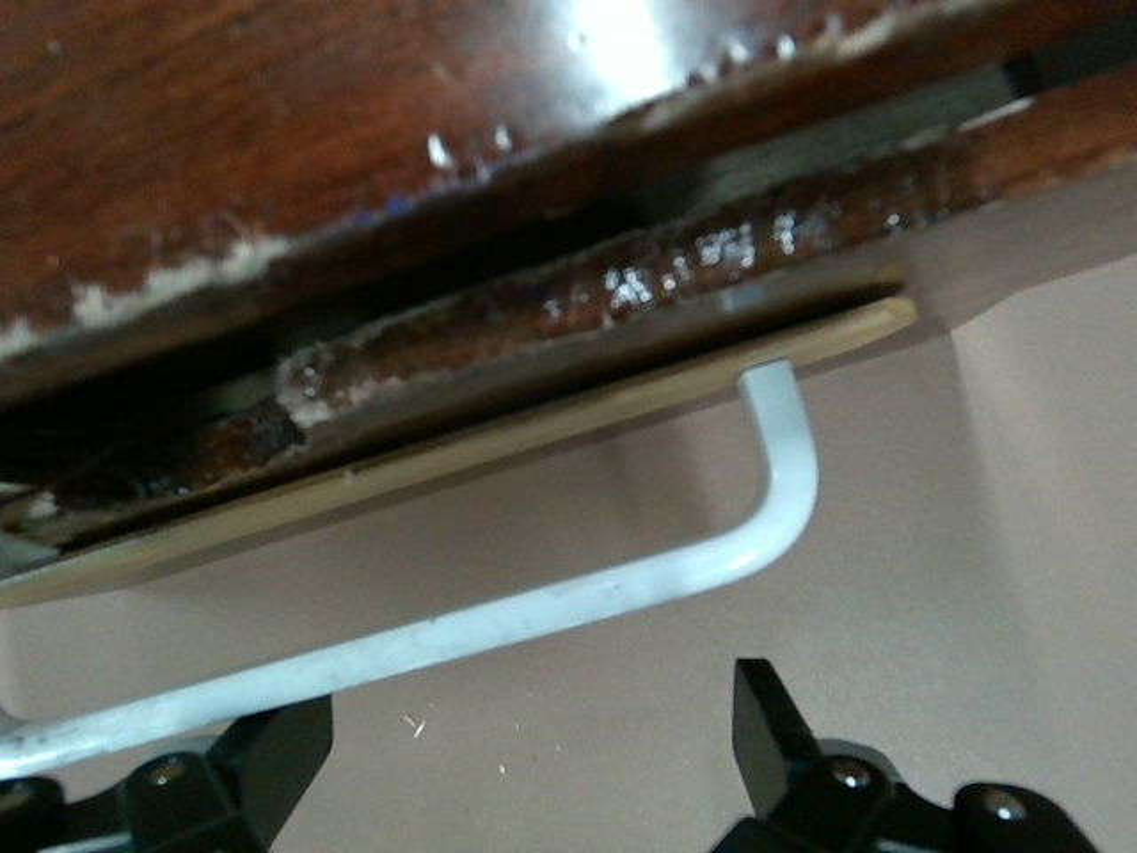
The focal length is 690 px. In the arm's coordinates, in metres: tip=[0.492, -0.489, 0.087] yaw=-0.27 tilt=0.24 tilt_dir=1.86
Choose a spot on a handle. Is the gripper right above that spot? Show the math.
Handle: pixel (32, 747)
Where the gripper would land: (581, 629)
Offset right in the image ≈ -0.066 m
Offset up in the image ≈ 0.008 m (measured in the arm's xy plane; from this camera angle, the point appears below the landing spot)
Image right, in the arm's axes = (cos(yaw), sin(yaw)) = (cos(-0.27), sin(-0.27)) = (0.964, -0.267)
Image up, in the arm's axes = (-sin(yaw), cos(yaw)) = (0.267, 0.964)
Move = offset right × image right + offset up × image up = -0.066 × (0.964, -0.267) + 0.008 × (0.267, 0.964) = (-0.061, 0.025) m
Target = tip + move = (0.492, -0.489) + (-0.061, 0.025) = (0.431, -0.464) m
Length of the move = √((-0.061)² + 0.025²) = 0.066 m
Lined up (within 0.02 m)? 0.066 ≥ 0.02, so no
